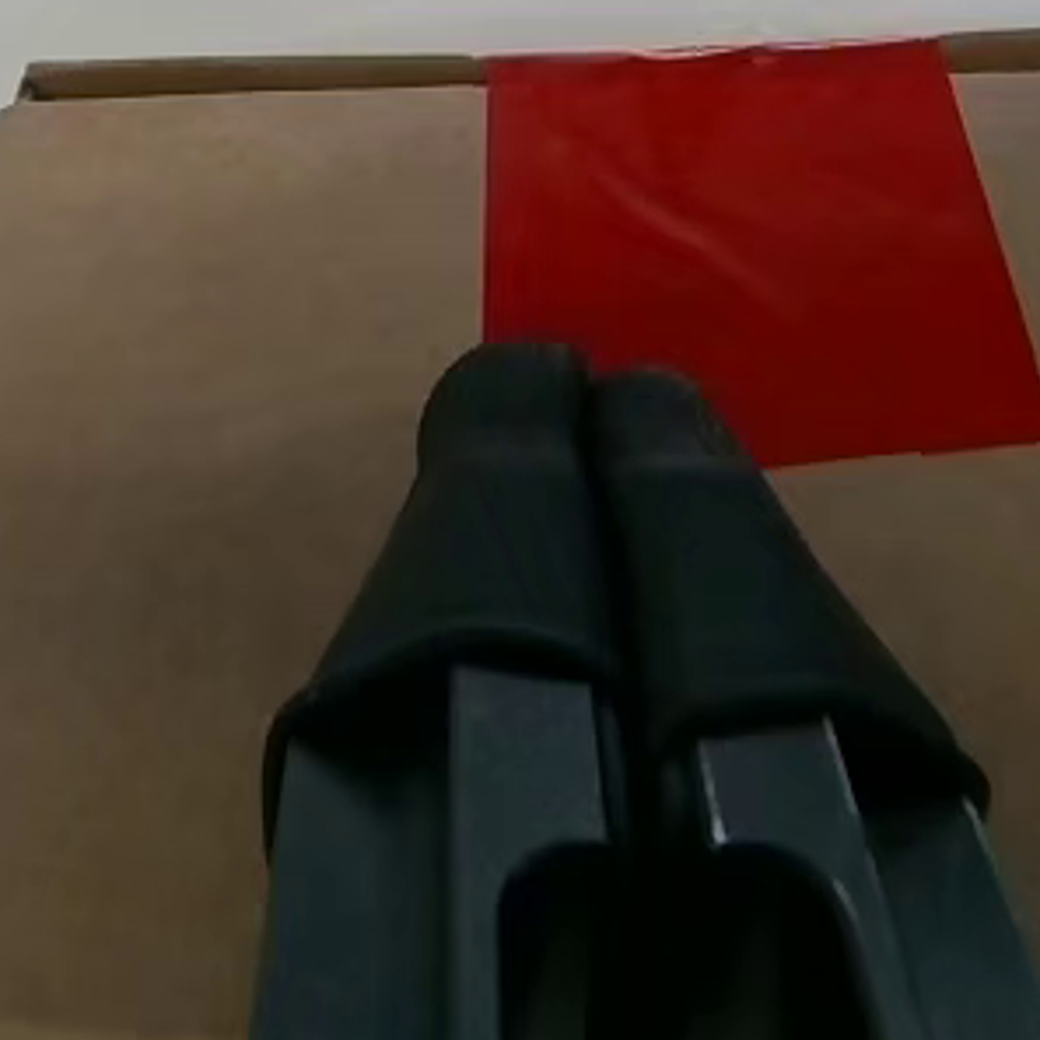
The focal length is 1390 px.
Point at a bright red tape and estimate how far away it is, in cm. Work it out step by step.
Position in the image: (765, 222)
Edge pixels: (489, 267), (1000, 247)
Size in pixels = sqrt((1000 - 489)^2 + (267 - 247)^2) = 511 px
Physical size ≈ 4.4 cm
Depth = focal length * physical size / size in pixels = 1390 * 4.4 / 511 = 12.0 cm
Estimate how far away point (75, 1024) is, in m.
0.083
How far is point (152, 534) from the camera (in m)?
0.107
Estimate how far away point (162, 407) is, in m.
0.116
